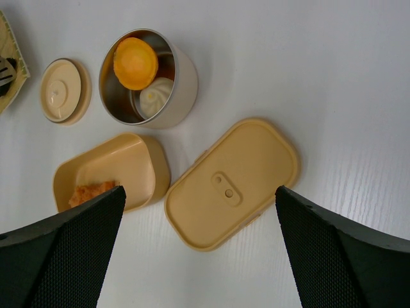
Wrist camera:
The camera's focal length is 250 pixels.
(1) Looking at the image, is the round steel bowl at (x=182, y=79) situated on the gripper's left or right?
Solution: left
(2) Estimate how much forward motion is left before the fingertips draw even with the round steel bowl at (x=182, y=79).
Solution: 171 mm
